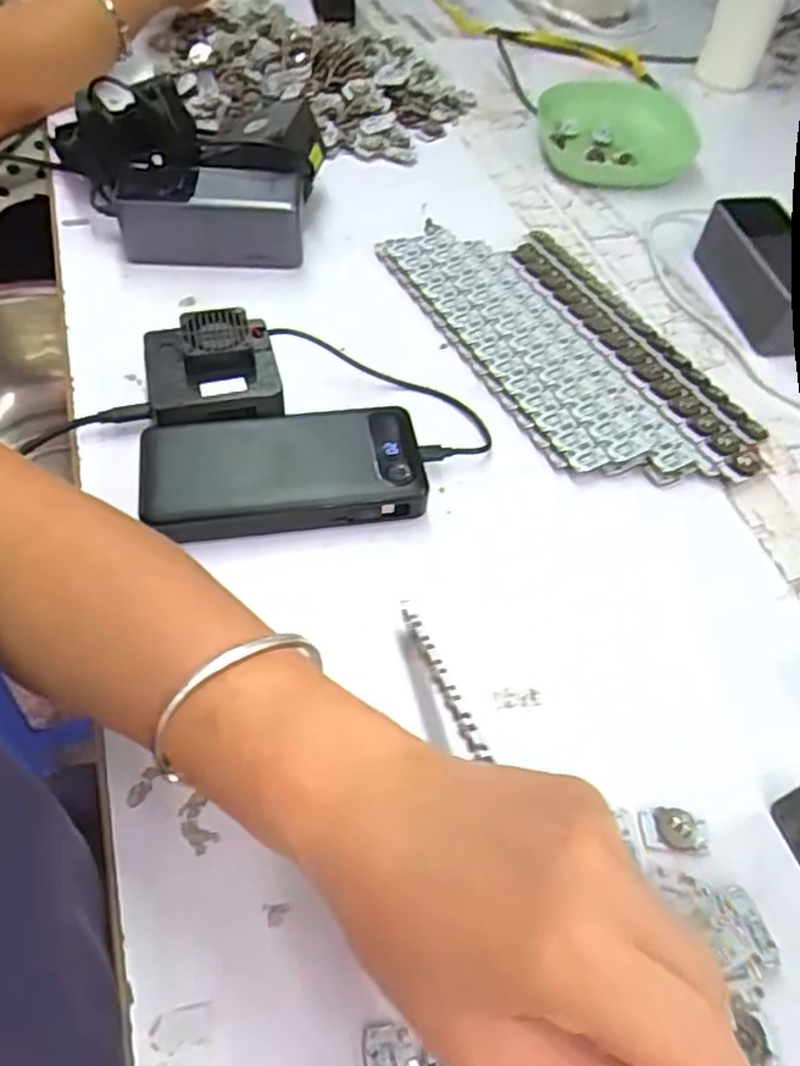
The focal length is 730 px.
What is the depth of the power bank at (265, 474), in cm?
41.6
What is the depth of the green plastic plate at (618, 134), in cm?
71.7
